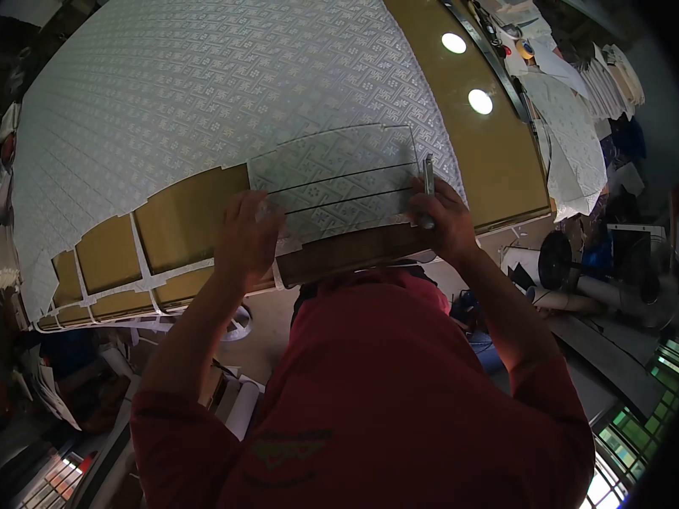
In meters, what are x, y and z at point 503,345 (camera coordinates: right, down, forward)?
(0.263, 0.144, 0.334)

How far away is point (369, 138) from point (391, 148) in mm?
38

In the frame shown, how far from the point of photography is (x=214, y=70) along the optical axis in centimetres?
36.7

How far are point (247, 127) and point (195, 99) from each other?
0.140 m

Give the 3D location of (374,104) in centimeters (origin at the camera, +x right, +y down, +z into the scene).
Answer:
(6.4, -25.1, 38.5)

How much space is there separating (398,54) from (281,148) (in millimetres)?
289

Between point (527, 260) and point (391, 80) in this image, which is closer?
point (391, 80)

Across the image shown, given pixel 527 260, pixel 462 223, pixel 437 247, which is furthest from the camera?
pixel 527 260

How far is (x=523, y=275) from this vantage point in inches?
53.07

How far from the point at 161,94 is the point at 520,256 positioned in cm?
180.9

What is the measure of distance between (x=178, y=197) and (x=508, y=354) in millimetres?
629

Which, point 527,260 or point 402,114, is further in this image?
point 527,260

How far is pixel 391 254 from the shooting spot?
434mm

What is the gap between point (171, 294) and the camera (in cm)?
43.2

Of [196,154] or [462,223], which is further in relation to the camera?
[196,154]

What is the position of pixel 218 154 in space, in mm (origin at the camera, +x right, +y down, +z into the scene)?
(-208, -175, 394)

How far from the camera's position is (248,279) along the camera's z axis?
1.142 ft

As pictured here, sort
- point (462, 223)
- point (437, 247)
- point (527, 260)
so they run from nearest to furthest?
point (462, 223) → point (437, 247) → point (527, 260)

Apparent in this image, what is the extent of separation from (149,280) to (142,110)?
14.62 inches

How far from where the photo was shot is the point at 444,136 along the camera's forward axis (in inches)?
15.38

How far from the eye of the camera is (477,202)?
0.434 m

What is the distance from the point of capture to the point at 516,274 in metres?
1.341

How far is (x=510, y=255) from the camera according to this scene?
1.324m
